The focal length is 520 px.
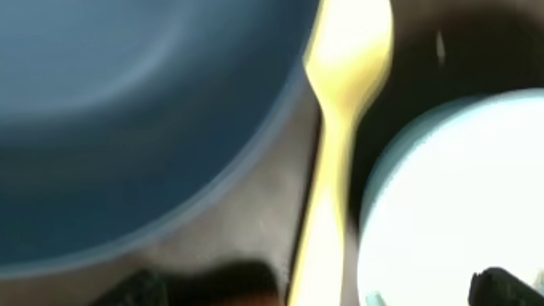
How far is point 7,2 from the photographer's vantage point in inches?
7.44

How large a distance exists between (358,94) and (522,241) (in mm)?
100

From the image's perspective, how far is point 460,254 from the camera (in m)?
0.22

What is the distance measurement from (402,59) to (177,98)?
0.09m

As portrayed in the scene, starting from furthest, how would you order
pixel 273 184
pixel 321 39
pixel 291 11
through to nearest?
pixel 273 184 → pixel 321 39 → pixel 291 11

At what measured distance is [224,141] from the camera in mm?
167

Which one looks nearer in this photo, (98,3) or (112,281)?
(98,3)

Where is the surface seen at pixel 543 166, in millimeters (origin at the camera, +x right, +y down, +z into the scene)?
(113, 6, 207)

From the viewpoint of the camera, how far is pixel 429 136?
6.52 inches

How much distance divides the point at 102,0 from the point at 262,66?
70mm

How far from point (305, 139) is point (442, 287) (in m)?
0.09

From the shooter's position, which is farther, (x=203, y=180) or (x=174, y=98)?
(x=174, y=98)

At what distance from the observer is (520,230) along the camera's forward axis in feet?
0.71

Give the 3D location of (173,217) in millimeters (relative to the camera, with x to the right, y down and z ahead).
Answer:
(-30, 19, 163)

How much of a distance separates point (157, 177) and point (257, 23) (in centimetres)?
6.1

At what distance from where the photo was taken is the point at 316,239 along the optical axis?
214mm

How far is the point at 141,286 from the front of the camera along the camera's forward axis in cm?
8.8

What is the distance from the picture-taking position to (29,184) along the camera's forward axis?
0.19m

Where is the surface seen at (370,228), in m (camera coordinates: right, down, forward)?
(0.034, 0.025, 0.176)

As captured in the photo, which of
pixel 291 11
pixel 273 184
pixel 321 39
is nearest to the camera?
pixel 291 11

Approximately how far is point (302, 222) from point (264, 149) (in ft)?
0.12

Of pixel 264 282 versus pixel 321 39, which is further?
pixel 264 282

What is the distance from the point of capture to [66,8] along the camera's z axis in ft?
0.62
